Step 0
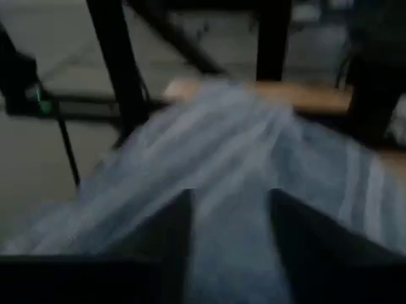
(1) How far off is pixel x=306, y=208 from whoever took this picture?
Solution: 8.6 centimetres
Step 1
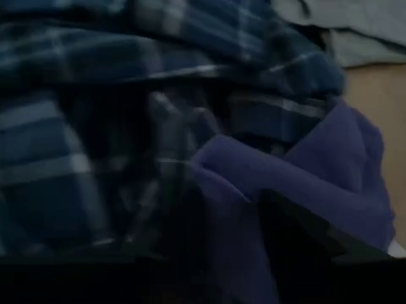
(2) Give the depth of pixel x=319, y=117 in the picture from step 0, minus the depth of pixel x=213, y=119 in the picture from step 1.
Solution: 25.1 centimetres
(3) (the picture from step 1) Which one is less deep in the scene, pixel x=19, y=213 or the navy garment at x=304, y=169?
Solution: pixel x=19, y=213
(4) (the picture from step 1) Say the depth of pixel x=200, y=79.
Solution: 11.4 centimetres
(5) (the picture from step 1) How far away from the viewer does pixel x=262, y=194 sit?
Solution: 10.0 centimetres
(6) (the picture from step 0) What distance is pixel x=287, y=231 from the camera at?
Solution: 8.7 centimetres
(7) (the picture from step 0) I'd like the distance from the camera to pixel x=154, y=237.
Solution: 6.7 centimetres
